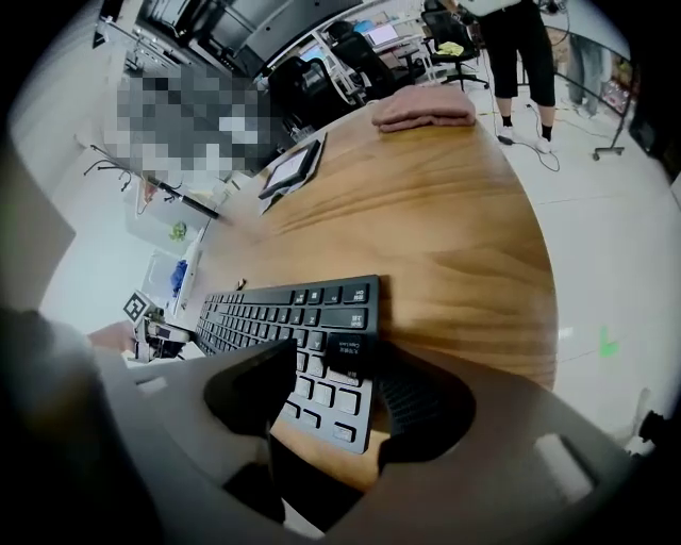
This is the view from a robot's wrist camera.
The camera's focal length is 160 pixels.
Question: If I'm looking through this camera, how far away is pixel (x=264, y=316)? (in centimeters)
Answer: 13.8 cm.

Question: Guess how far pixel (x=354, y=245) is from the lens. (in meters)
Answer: 0.159 m.

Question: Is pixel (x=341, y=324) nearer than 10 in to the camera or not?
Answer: Yes.

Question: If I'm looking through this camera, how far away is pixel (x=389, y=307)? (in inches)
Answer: 4.7 in.

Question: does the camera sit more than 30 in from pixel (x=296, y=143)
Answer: No.

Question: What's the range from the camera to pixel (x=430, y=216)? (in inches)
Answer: 4.9 in.

